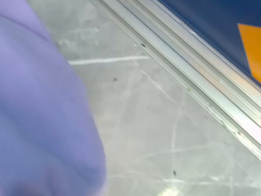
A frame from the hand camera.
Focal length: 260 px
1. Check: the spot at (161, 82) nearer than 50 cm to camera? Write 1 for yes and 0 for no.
1
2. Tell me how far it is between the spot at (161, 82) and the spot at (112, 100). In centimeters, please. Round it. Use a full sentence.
Measured in 3D, the distance from the spot at (161, 82) to the spot at (112, 100) is 4 cm.
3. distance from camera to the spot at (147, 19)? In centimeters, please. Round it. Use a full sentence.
The camera sees the spot at (147, 19) at a depth of 30 cm.
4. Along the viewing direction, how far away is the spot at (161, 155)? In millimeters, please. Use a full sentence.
The spot at (161, 155) has a depth from the camera of 229 mm.
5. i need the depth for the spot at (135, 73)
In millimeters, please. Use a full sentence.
From the lens, the spot at (135, 73) is about 236 mm away.
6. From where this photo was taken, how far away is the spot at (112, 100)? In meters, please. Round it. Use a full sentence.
The spot at (112, 100) has a depth from the camera of 0.23 m.
